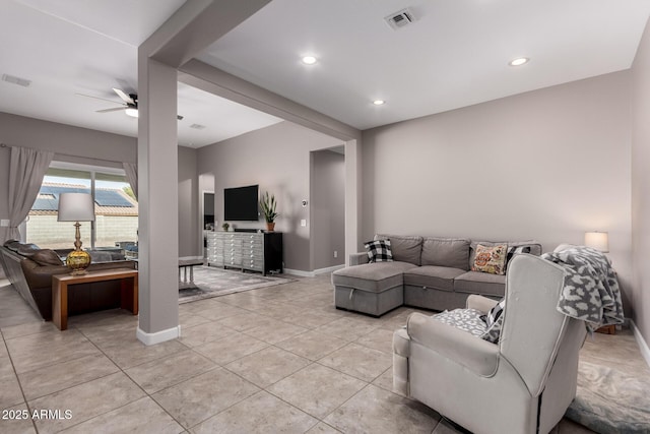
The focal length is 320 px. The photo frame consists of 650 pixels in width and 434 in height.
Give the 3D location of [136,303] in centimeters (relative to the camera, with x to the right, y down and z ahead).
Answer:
(-224, 103, 375)

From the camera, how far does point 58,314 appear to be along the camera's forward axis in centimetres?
326

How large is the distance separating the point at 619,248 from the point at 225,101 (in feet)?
18.3

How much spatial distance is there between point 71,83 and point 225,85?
2732 millimetres

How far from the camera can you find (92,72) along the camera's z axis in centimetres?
412

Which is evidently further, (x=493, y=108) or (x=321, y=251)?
(x=321, y=251)

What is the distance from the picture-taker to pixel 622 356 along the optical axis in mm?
2635

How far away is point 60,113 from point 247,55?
487 centimetres

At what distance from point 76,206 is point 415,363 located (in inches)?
149

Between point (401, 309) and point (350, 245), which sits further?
point (350, 245)

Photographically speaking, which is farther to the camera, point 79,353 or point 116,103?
point 116,103

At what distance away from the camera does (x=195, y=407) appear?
192cm

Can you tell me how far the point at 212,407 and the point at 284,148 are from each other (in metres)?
5.38

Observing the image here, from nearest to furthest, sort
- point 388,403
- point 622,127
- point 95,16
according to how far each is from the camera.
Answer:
1. point 388,403
2. point 95,16
3. point 622,127

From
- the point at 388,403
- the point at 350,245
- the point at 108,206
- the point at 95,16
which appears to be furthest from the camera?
the point at 108,206

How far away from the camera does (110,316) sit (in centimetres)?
372

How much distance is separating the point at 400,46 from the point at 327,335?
2871 millimetres

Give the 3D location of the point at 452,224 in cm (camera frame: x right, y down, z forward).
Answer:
(189, 11, 468)

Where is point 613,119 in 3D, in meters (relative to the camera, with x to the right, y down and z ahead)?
(3.20, -1.08, 3.49)

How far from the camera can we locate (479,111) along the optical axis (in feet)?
14.6

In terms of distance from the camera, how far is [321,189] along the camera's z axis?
655cm

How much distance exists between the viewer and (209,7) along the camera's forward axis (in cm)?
216

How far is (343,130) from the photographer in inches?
209
